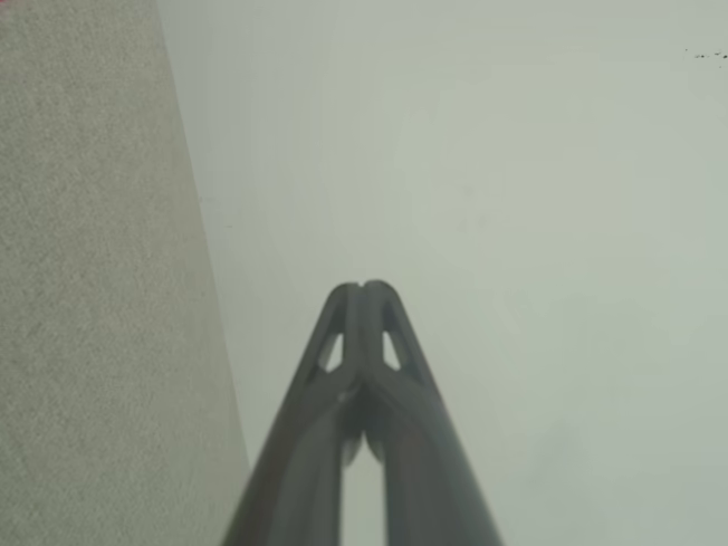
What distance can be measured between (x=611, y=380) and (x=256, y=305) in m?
0.537

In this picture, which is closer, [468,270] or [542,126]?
[542,126]

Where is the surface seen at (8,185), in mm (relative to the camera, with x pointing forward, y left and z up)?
(188, 122, 30)

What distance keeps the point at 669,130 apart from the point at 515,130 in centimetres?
17.4

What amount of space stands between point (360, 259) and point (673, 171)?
396mm

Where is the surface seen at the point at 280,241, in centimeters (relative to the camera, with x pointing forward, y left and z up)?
(71.4, 10.7, 4.1)

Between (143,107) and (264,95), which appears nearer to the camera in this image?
(143,107)

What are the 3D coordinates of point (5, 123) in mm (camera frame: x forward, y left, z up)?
(185, 122, 51)

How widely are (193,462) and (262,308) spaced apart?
16.88 inches

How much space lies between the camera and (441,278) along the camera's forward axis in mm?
731

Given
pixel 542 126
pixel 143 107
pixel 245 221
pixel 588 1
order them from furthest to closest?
pixel 245 221, pixel 542 126, pixel 588 1, pixel 143 107

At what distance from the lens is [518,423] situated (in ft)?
2.876

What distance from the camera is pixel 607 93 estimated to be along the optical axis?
57.9 centimetres

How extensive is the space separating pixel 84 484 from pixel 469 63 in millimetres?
513

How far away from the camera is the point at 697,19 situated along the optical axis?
0.531m

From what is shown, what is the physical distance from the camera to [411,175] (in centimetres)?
64.9

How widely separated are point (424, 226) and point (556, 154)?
17.8 cm

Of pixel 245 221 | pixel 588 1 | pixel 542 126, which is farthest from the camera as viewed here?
pixel 245 221

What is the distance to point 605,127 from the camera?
1.971 feet

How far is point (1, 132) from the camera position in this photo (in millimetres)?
183

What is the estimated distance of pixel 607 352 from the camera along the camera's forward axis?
0.781 metres

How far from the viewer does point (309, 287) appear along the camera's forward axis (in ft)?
2.473

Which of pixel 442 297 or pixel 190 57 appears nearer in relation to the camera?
pixel 190 57
